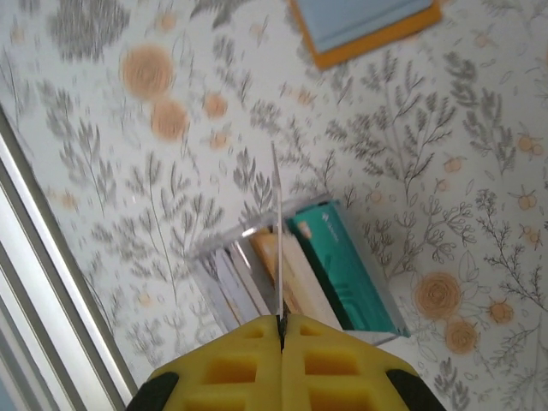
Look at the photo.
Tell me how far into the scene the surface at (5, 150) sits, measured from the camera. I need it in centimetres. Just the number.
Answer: 25.6
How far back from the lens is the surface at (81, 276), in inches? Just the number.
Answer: 10.4
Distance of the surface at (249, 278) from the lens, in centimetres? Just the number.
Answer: 21.9
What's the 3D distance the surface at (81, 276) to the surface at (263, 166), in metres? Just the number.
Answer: 0.169
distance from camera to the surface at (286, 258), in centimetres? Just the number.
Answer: 20.3
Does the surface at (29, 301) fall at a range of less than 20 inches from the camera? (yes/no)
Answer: Yes
